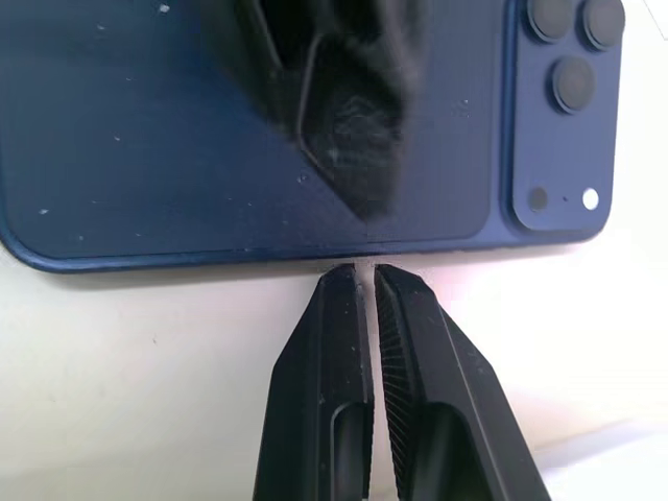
Q1. Tell me the distance from the camera to the surface at (x=555, y=315). Answer in a sentence.
A1. The distance from the camera to the surface at (x=555, y=315) comes out to 13 centimetres.

Q2. Camera distance of the surface at (x=280, y=221)? Answer in a sentence.
A2. The distance from the camera to the surface at (x=280, y=221) comes out to 9 centimetres.

Q3. How far away from the viewer does the surface at (x=89, y=182) sit? Answer in a sentence.
A3. The z-distance from the camera to the surface at (x=89, y=182) is 8 centimetres.

Q4. Roughly how far is the surface at (x=248, y=256) from the surface at (x=348, y=283) in the actual scene? Answer in a sentence.
A4. The surface at (x=348, y=283) lies at a distance from the surface at (x=248, y=256) of about 2 centimetres.

Q5. Estimate the camera's range to the surface at (x=97, y=341). Answer in a sentence.
A5. The camera is separated from the surface at (x=97, y=341) by 9 centimetres.

Q6. The surface at (x=248, y=256) — depth? Answer in a sentence.
A6. In camera coordinates, the surface at (x=248, y=256) has a depth of 9 centimetres.

Q7. In this picture, how far from the camera is the surface at (x=348, y=283)? Answer in a sentence.
A7. The image puts the surface at (x=348, y=283) at a depth of 8 centimetres.

Q8. What is the distance between the camera and the surface at (x=181, y=153)? Answer in a sentence.
A8. The range from the camera to the surface at (x=181, y=153) is 8 centimetres.

